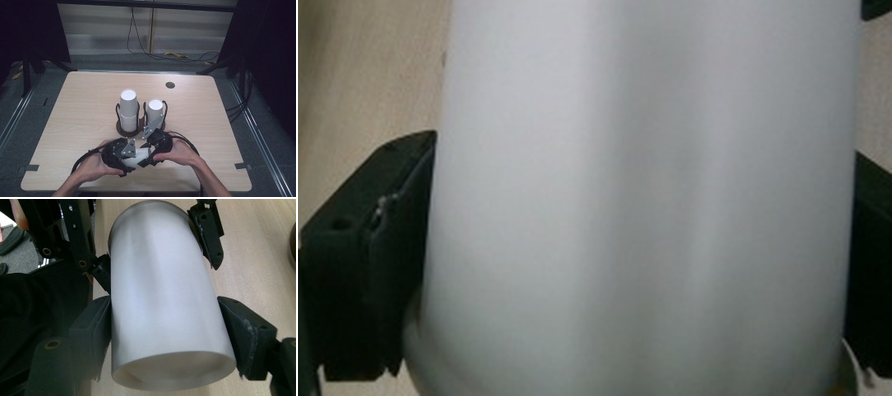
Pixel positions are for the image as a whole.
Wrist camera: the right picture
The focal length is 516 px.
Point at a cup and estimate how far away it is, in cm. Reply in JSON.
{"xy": [642, 131], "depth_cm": 5.1}
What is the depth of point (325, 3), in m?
0.17
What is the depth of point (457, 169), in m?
0.06
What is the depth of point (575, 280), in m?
0.05
